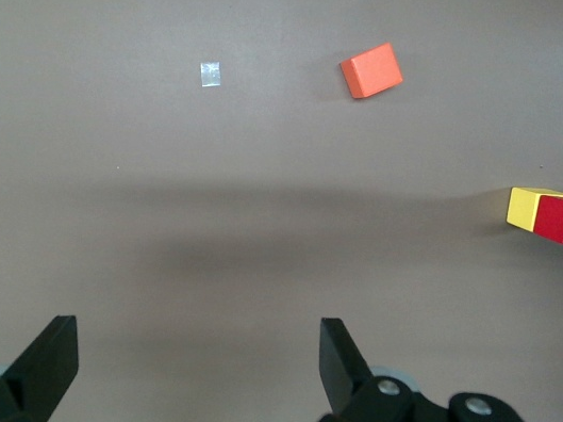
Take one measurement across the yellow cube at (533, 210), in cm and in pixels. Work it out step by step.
Actual span ≈ 5.4 cm
Edge pixels: (529, 230), (538, 189)
Span in pixels = √((538 − 529)² + (230 − 189)²) = 42 px
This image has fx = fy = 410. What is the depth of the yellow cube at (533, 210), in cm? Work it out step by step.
Depth = focal length × actual span ÷ span in pixels = 410 × 5.4 ÷ 42 = 52.7 cm
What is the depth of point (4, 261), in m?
0.57
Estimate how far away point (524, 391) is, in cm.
58.8
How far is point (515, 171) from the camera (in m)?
0.54
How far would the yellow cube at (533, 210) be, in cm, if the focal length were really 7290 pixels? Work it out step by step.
Depth = focal length × actual span ÷ span in pixels = 7290 × 5.4 ÷ 42 = 937.3 cm
